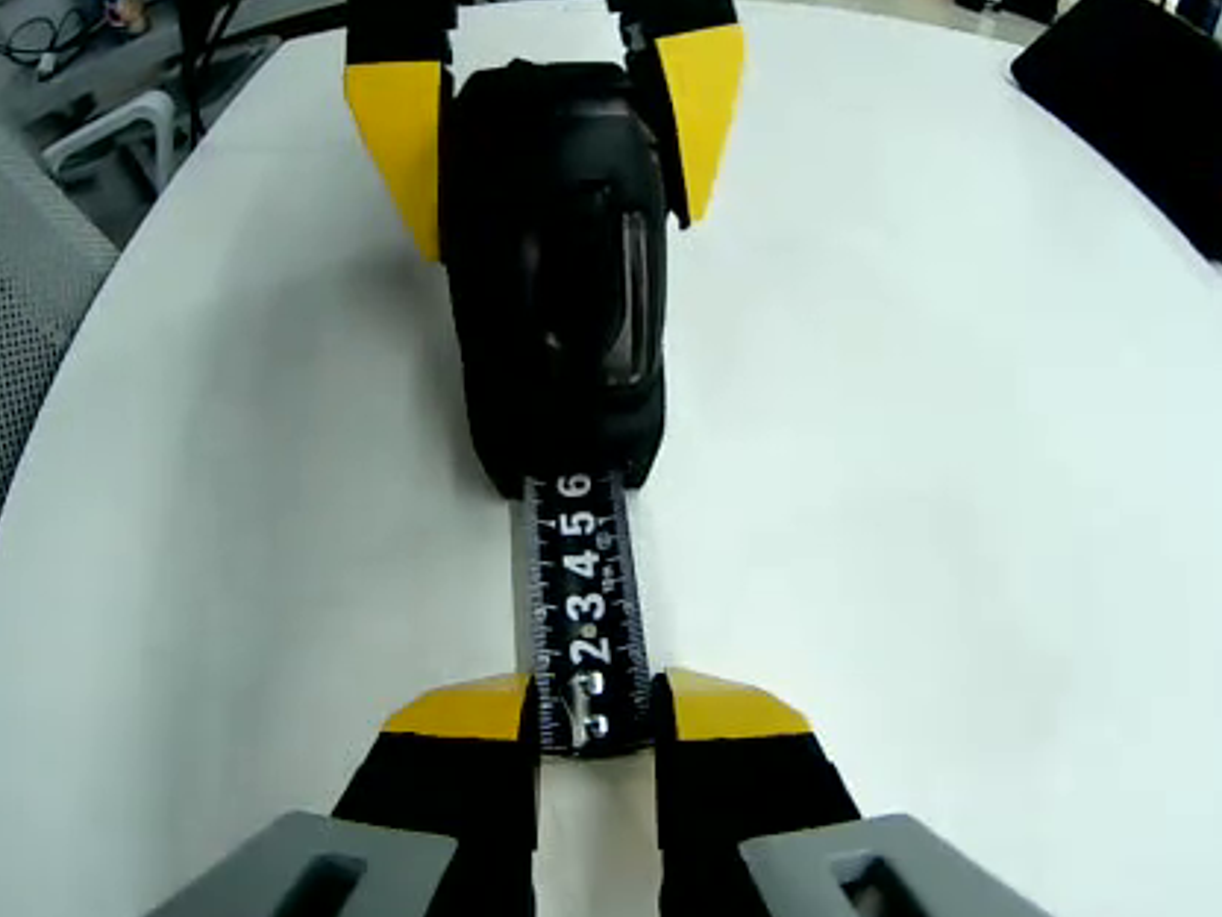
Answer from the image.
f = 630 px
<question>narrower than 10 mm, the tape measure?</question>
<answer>No</answer>
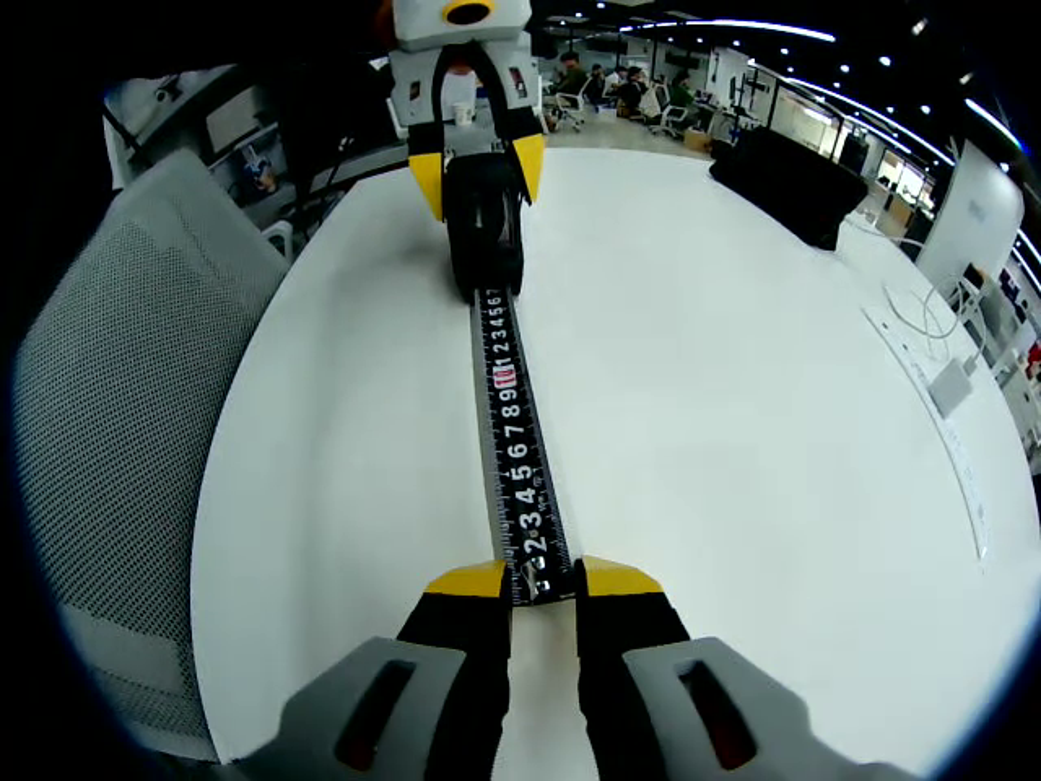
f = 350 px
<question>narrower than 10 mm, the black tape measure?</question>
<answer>No</answer>
